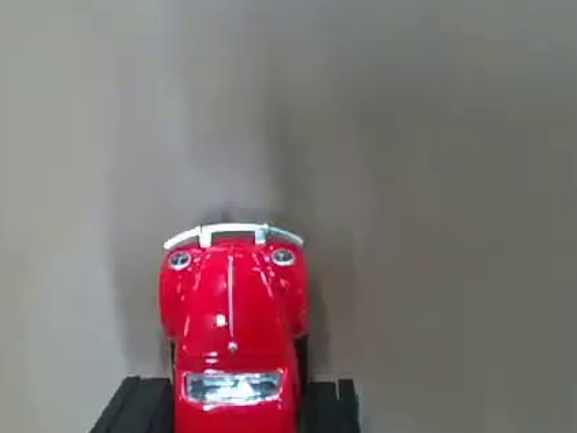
Measured point to point, the surface at [573, 216] and the surface at [561, 381] are five centimetres apart.
distance from the surface at [498, 17] to the surface at [27, 202] is roughly seventeen centimetres
The camera sees the surface at [559, 280] at a depth of seventeen centimetres.
In camera coordinates, the surface at [561, 381] has a depth of seventeen centimetres.
The distance from the surface at [559, 280] to the surface at [108, 216] is fifteen centimetres.
The surface at [108, 216] lies at roughly eighteen centimetres from the camera.
